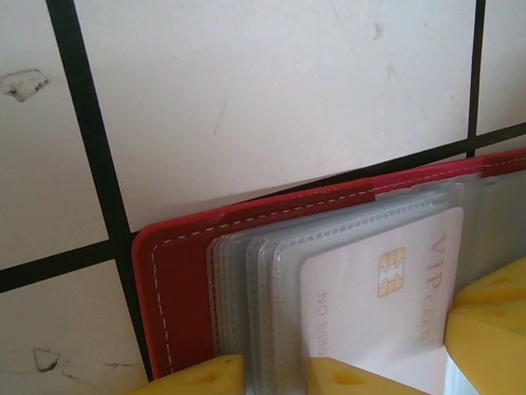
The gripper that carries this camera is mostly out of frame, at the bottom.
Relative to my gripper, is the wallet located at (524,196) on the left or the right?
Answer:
Going by the photo, right.
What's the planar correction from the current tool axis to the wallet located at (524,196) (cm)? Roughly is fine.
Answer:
Move the gripper 8cm to the right and 2cm up.
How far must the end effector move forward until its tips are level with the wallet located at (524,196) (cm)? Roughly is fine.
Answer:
About 5cm along the axis.
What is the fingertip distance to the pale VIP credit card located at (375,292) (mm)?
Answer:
I'd put it at 30mm.
